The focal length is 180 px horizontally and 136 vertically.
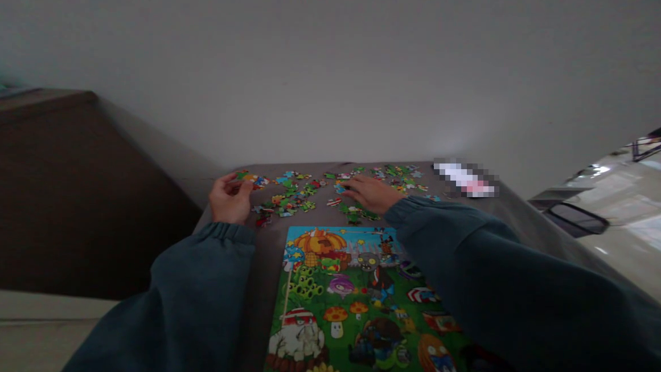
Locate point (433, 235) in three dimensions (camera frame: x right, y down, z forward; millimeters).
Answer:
(134, 86, 240)

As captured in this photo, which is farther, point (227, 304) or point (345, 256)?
point (345, 256)

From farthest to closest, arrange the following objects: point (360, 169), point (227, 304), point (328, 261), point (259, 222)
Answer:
point (360, 169)
point (259, 222)
point (328, 261)
point (227, 304)

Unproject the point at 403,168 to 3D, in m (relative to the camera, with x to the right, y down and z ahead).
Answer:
(0.201, -0.062, 0.517)

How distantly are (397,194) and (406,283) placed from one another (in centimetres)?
18.0

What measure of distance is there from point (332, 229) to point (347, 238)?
3.6cm

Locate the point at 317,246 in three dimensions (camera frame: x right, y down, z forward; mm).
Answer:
(-23, 138, 304)

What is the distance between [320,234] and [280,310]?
0.480 ft

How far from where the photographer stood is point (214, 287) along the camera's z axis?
7.34 inches

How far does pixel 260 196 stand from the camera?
39.5 cm

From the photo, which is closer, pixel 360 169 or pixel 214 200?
pixel 214 200

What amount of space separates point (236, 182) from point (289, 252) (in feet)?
0.640

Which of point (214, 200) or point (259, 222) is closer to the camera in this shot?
point (214, 200)

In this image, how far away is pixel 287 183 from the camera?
0.436m

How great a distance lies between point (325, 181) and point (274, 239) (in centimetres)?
21.1

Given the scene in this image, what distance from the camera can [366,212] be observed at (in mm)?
380

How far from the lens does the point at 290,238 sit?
312 millimetres

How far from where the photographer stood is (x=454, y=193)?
1.503ft

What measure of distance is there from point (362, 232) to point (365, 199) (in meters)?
0.087

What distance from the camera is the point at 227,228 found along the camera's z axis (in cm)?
25.1

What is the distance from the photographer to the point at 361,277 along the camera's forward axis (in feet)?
0.877

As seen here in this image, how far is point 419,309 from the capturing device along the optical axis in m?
0.240

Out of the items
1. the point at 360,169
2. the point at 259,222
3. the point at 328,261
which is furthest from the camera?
the point at 360,169
